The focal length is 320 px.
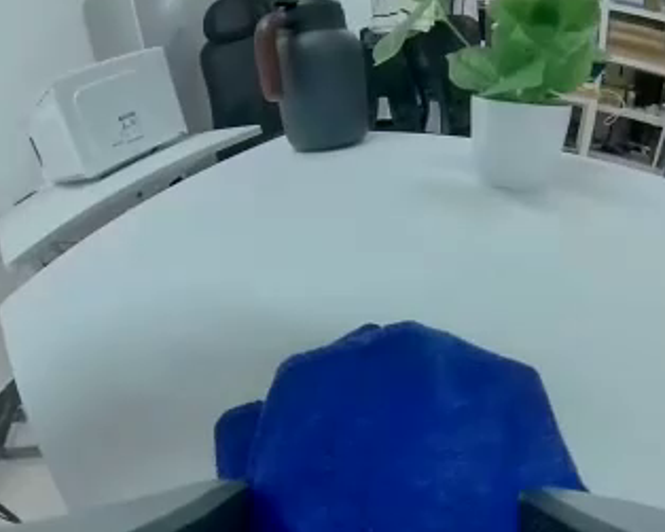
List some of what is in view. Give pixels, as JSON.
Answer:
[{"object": "cloth", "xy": [390, 505]}]

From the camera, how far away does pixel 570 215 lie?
23.9 centimetres

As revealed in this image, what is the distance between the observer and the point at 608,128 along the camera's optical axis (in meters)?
2.309

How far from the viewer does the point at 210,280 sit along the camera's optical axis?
0.241 meters

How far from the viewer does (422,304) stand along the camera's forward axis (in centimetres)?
17.7

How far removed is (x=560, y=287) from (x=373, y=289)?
117mm

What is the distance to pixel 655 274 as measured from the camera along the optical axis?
161 mm

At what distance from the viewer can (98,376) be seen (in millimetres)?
180

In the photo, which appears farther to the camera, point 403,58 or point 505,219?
point 403,58

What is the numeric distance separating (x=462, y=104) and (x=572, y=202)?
129.1 cm

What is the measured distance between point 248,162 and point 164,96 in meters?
0.492

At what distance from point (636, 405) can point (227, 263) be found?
0.915 feet

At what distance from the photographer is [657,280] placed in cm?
15.6

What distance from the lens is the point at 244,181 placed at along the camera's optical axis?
438mm

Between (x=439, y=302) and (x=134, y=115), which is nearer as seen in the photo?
(x=439, y=302)

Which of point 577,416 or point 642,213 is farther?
point 642,213

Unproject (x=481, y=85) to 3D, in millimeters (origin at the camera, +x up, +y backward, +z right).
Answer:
(178, -276, 135)

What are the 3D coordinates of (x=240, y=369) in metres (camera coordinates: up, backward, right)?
(-0.053, -0.162, -0.050)
